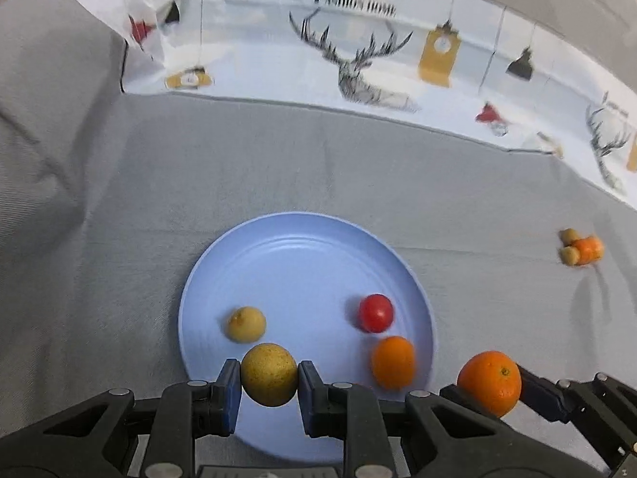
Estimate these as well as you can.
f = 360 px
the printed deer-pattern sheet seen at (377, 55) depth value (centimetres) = 46
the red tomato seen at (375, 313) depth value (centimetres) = 26
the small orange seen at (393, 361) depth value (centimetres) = 24
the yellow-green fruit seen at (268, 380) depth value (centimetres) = 13
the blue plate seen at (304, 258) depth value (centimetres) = 29
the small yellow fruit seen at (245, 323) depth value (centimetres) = 24
